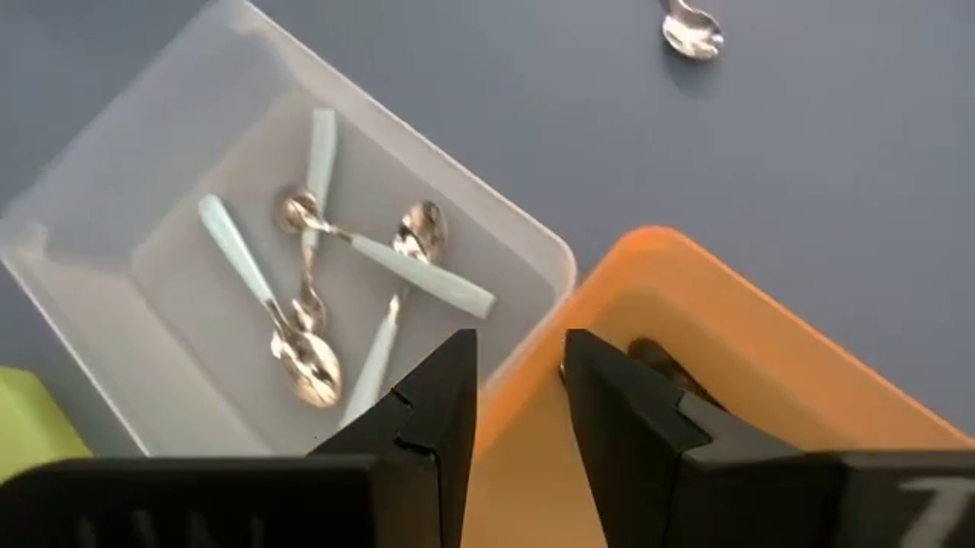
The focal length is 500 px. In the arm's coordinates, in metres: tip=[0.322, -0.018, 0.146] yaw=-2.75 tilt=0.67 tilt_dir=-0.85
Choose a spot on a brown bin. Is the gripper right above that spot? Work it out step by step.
Brown bin: at (669, 267)
Spot straight below the gripper: (580, 386)
Offset right in the picture ≈ 0.043 m
Offset up in the picture ≈ 0.048 m
Picture right, in the arm's axes = (cos(yaw), sin(yaw)) = (cos(-2.75), sin(-2.75)) = (-0.924, -0.382)
Picture up, in the arm's axes = (-sin(yaw), cos(yaw)) = (0.382, -0.924)
Move = offset right × picture right + offset up × picture up = 0.043 × (-0.924, -0.382) + 0.048 × (0.382, -0.924) = (-0.021, -0.061) m
Goal = tip + move = (0.322, -0.018) + (-0.021, -0.061) = (0.301, -0.079) m
Length of the move = √((-0.021)² + (-0.061)²) = 0.065 m
Lined up (within 0.02 m)? 0.065 ≥ 0.02, so no
